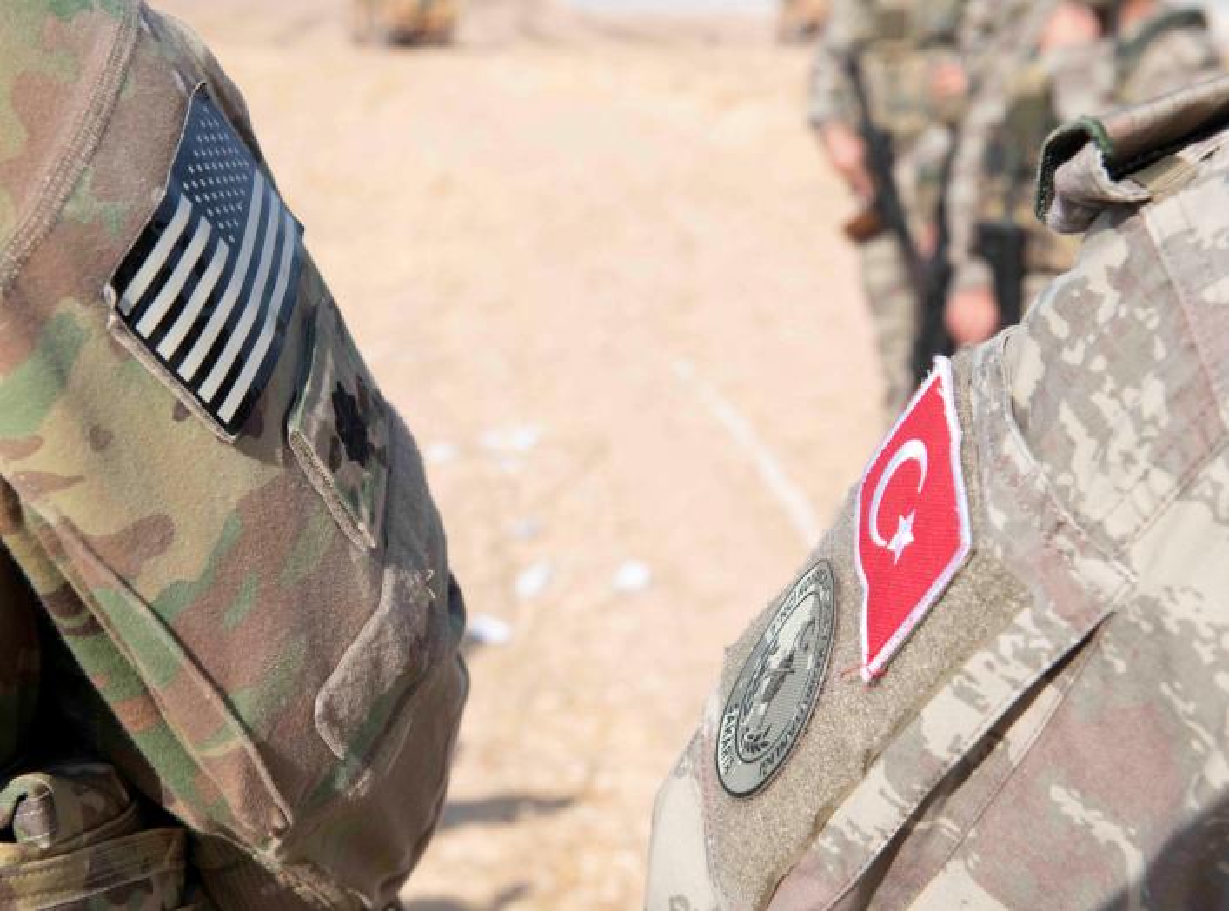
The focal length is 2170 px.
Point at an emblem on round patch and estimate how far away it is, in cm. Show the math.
Position in the image: (777, 685)
Edge pixels: (732, 793), (826, 560)
Apparent size = √((826 − 732)² + (793 − 560)²) = 251 px
Actual size ≈ 6.7 cm
Distance = focal length × actual size ÷ apparent size = 2170 × 6.7 ÷ 251 = 57.9 cm
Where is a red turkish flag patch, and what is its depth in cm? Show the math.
Position in the image: (910, 518)
Edge pixels: (878, 675), (941, 359)
Apparent size = √((941 − 878)² + (675 − 359)²) = 322 px
Actual size ≈ 8.1 cm
Distance = focal length × actual size ÷ apparent size = 2170 × 8.1 ÷ 322 = 54.6 cm
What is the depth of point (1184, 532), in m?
0.491
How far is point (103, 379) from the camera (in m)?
0.538
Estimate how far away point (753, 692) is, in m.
0.587
